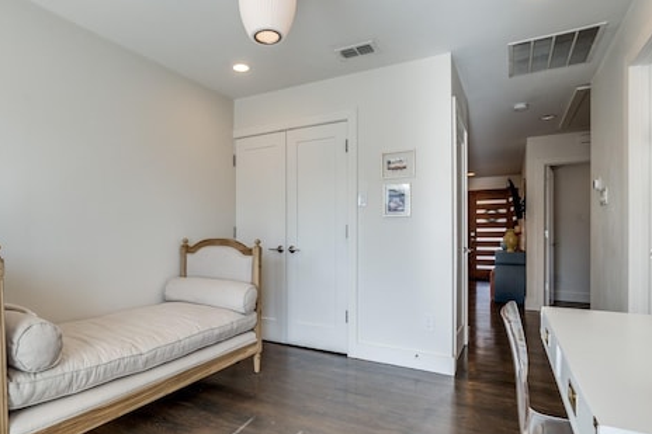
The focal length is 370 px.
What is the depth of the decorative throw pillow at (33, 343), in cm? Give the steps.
Endpoints: (29, 309), (29, 373)
Actual span: about 25.4 cm
Span in the image = 373 - 309 = 64 px
Distance from the camera = focal length * actual span / span in the image = 370 * 25.4 / 64 = 146.8 cm
